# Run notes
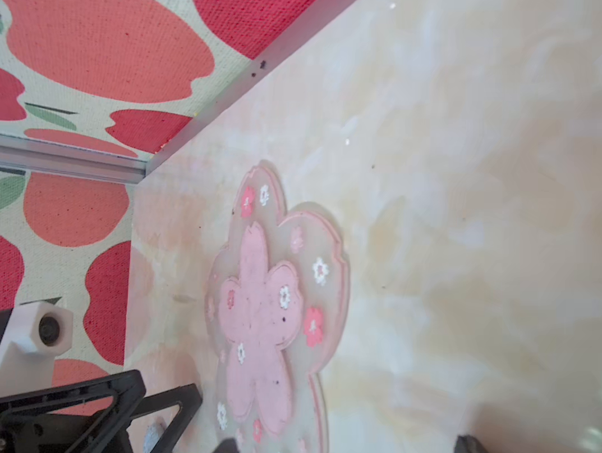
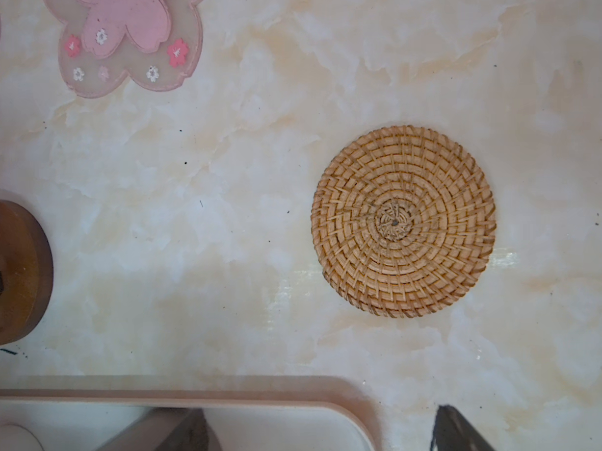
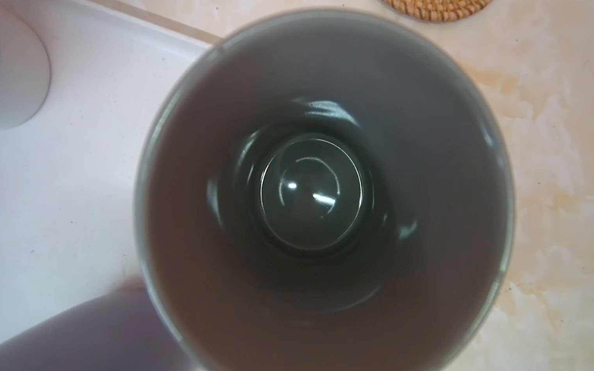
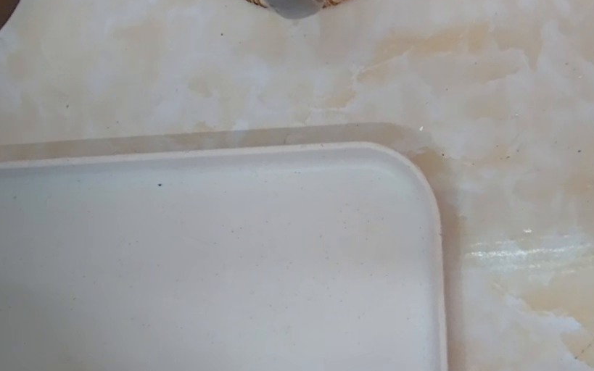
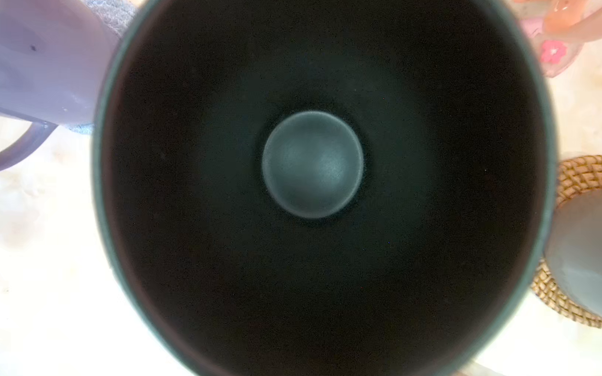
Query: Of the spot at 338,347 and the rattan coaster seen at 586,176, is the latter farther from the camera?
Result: Yes.
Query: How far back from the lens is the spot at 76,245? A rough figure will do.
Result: 8 in.
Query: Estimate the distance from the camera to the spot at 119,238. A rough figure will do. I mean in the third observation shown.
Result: 7 in.
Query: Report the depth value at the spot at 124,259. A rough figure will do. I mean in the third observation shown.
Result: 7 in.
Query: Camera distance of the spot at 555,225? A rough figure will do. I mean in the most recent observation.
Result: 7 in.
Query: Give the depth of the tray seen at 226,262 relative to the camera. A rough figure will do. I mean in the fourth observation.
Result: 9 in.
